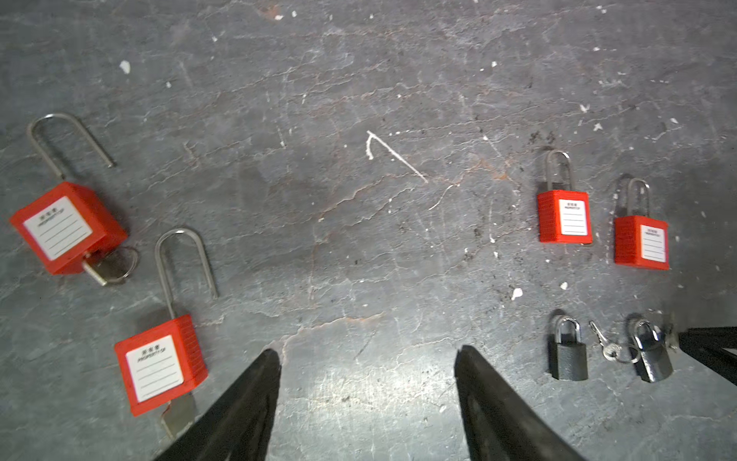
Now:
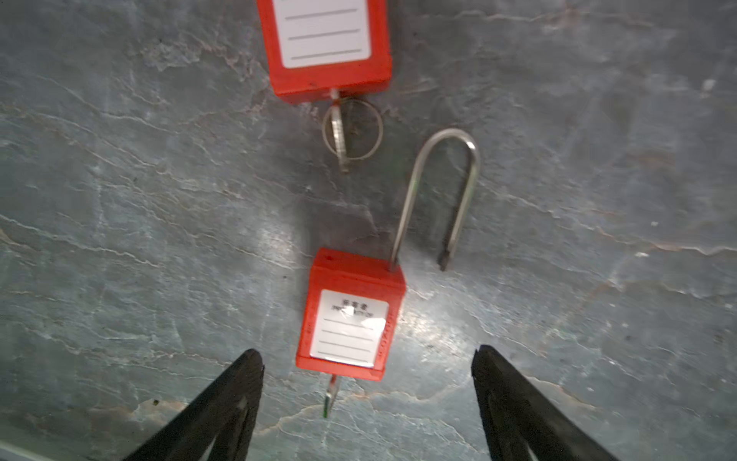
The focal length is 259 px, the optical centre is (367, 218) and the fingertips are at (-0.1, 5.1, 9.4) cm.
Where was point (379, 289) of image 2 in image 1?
[160, 330]
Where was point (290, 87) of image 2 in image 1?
[58, 266]
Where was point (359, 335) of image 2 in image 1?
[164, 366]
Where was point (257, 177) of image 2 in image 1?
[77, 322]
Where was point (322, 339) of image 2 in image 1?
[142, 385]
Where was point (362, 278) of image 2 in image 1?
[147, 332]
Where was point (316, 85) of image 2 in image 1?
[72, 257]
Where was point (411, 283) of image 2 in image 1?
[205, 319]
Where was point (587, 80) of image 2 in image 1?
[227, 173]
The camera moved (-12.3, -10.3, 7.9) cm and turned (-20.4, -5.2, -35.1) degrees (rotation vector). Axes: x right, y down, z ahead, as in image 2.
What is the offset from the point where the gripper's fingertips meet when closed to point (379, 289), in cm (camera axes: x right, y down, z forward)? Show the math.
Same point in image 1: (160, 330)
Lens distortion: small
Corrected for the turn = (160, 330) rotated by (20.4, 5.2, 35.1) degrees = (198, 113)
Disparity in x = 198 - 379 = -181 px
Pixels from centre = 198 - 367 = -169 px
Depth = (focal length * move right - pixels from centre * move ahead) / disparity = (259 * (-12.3) - (-169) * 7.9) / (-181) = (-3185.7 - (-1335.1)) / (-181) = -1850.6 / (-181) = 10.2 cm
Right of the camera ~ 0.5 cm
Down from the camera ~ 2.6 cm
Offset = (right, down, depth) - fingertips = (0.5, 2.6, 10.2) - (-0.1, 5.1, 9.4) = (0.6, -2.5, 0.8) cm
Between the fingers? no
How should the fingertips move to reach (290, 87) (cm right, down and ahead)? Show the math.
Same point in image 1: (58, 266)
Lens distortion: small
Corrected for the turn = (58, 266) rotated by (20.4, 5.2, 35.1) degrees = (131, -7)
Disparity in x = 131 - 290 = -159 px
Pixels from centre = 131 - 367 = -236 px
Depth = (focal length * move right - pixels from centre * move ahead) / disparity = (259 * (-12.3) - (-236) * 7.9) / (-159) = (-3185.7 - (-1864.4)) / (-159) = -1321.3 / (-159) = 8.3 cm
Right of the camera ~ -2.5 cm
Down from the camera ~ -3.9 cm
Offset = (right, down, depth) - fingertips = (-2.5, -3.9, 8.3) - (-0.1, 5.1, 9.4) = (-2.4, -9.0, -1.1) cm
Between the fingers? no
